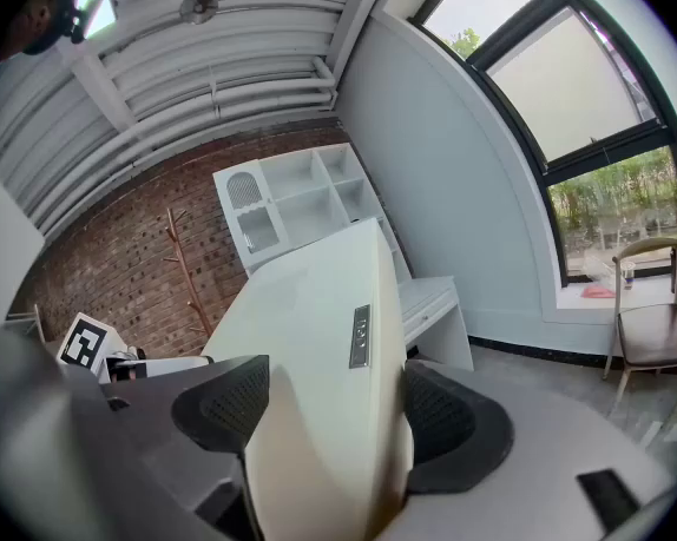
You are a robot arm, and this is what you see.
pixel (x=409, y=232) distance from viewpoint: 1.51 metres.
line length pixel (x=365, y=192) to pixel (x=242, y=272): 1.10 metres.
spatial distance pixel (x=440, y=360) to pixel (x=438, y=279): 0.76 metres.
